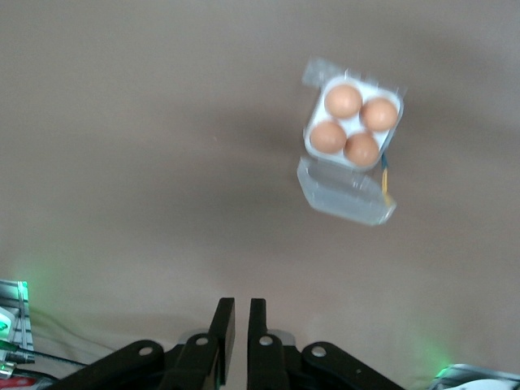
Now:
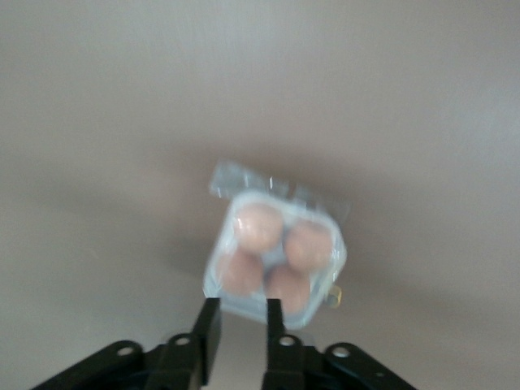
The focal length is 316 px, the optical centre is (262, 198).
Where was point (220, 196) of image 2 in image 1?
[312, 85]
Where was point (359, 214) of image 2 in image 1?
[411, 95]
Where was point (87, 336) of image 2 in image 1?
[206, 205]
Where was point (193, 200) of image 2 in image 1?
[289, 90]
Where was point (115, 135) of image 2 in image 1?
[235, 40]
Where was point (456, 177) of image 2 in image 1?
[488, 60]
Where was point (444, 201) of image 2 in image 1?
[477, 82]
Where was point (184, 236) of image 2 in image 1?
[280, 119]
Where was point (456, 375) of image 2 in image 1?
[477, 227]
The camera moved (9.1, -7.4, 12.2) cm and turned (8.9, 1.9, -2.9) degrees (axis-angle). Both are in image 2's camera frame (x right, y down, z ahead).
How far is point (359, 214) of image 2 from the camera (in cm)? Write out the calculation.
Match in image 1: (411, 95)
Lens distortion: small
Without the rotation = (411, 95) rotated by (-8.9, -1.9, 2.9) degrees = (397, 155)
Disparity in y = 155 − 214 = -59 px
Pixels from centre = 155 − 198 = -43 px
Depth = (focal length × move down − pixels from centre × move ahead) / disparity = (316 × (-7.4) − (-43) × 12.2) / (-59) = (-2338.4 − (-524.6)) / (-59) = -1813.8 / (-59) = 30.7 cm
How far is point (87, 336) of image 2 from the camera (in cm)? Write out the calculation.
Match in image 1: (206, 205)
Lens distortion: small
Without the rotation = (206, 205) rotated by (-8.9, -1.9, 2.9) degrees = (193, 252)
Disparity in x = 193 − 87 = 106 px
Pixels from centre = 193 − 262 = -69 px
Depth = (focal length × move right − pixels from centre × move ahead) / disparity = (316 × 9.1 − (-69) × 12.2) / 106 = (2875.6 − (-841.8)) / 106 = 3717.4 / 106 = 35.1 cm
